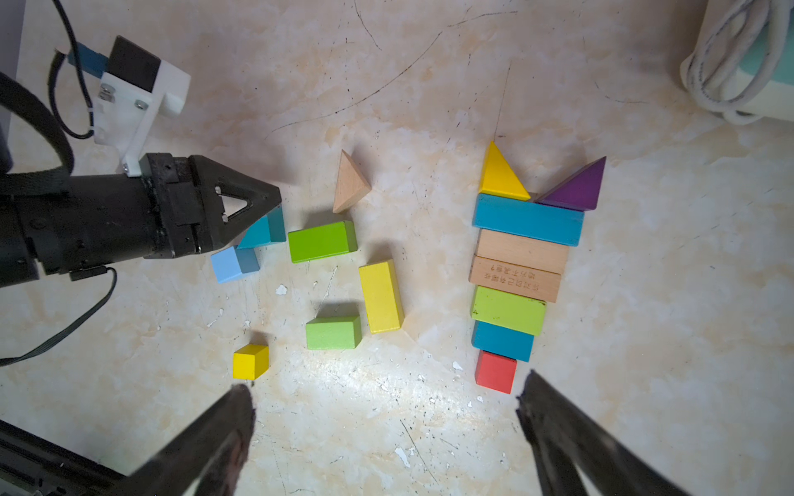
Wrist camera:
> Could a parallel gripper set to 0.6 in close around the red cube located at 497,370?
no
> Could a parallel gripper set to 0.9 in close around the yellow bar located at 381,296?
no
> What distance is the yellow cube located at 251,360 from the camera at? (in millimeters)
About 289 mm from the camera.
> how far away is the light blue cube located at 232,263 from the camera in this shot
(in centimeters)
Maybe 28.7 cm.
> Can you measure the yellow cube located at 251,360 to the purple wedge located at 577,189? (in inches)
approx 13.5 in
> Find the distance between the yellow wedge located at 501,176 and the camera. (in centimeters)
24.1 cm.
